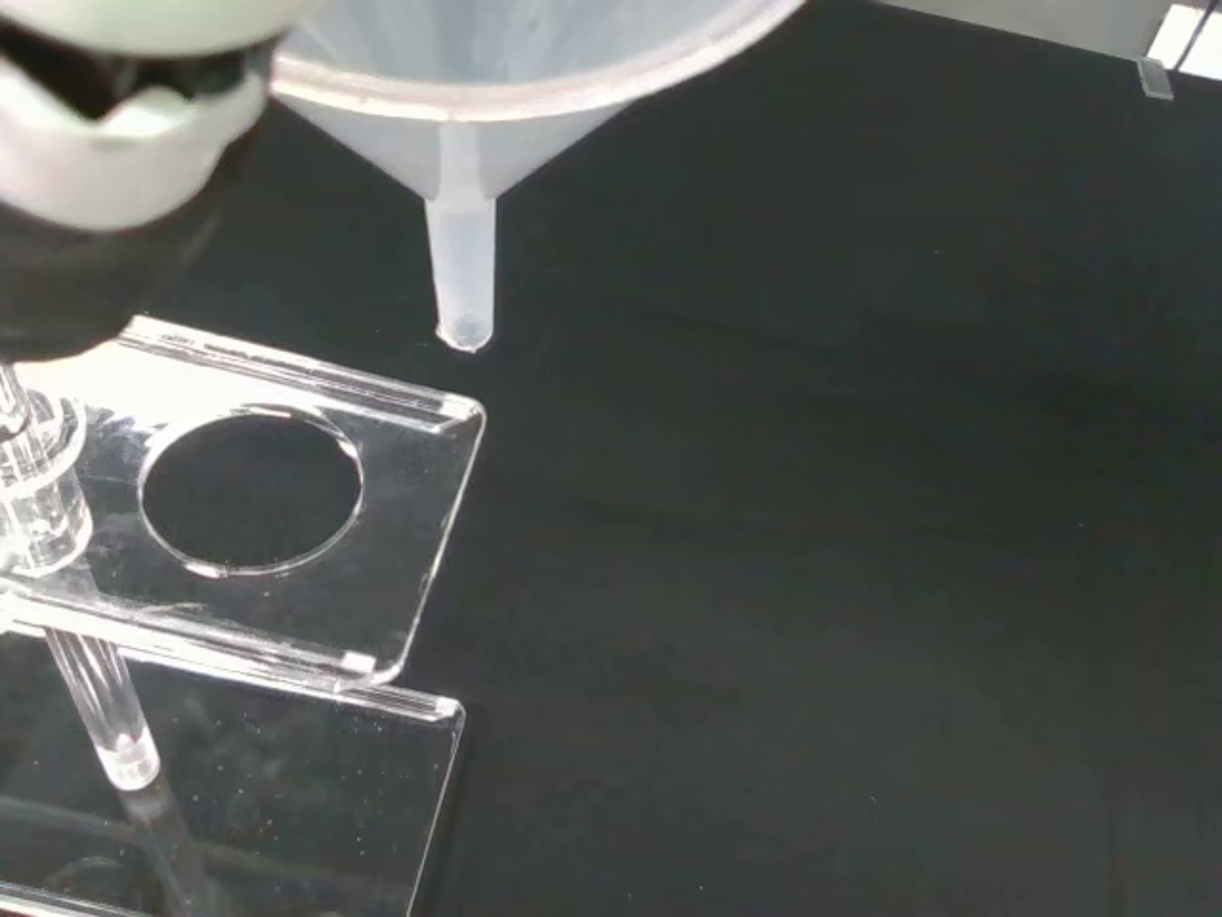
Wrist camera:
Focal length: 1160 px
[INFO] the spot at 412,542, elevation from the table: 180 mm.
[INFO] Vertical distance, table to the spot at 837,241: 0 mm.
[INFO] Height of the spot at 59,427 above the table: 183 mm.
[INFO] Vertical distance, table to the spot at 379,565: 179 mm.
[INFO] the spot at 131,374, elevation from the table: 181 mm.
